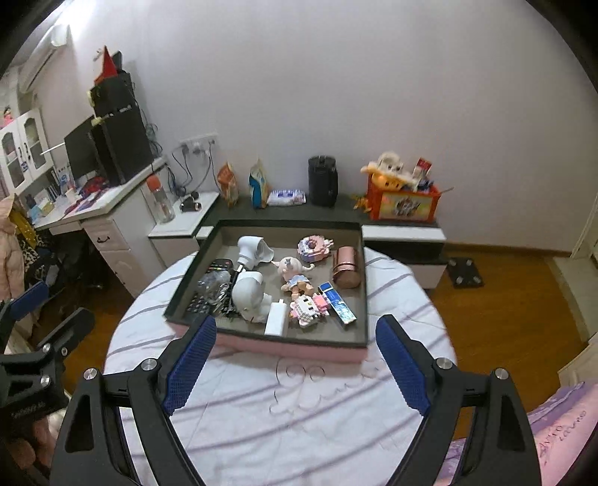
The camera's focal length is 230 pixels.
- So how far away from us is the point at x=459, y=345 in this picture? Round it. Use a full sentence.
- Measured from the camera, the point at x=459, y=345 is 35 inches away.
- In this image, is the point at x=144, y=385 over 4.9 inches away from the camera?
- No
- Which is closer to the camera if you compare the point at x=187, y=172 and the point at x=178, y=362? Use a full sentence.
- Of the point at x=178, y=362 and the point at x=187, y=172, the one nearer the lens is the point at x=178, y=362.
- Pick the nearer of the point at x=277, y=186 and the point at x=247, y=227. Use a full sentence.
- Between the point at x=277, y=186 and the point at x=247, y=227, the one that comes first in depth is the point at x=247, y=227.
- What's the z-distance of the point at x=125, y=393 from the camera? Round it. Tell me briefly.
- The depth of the point at x=125, y=393 is 2 inches.
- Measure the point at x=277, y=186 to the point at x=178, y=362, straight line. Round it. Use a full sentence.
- Between the point at x=277, y=186 and the point at x=178, y=362, the distance is 48 inches.
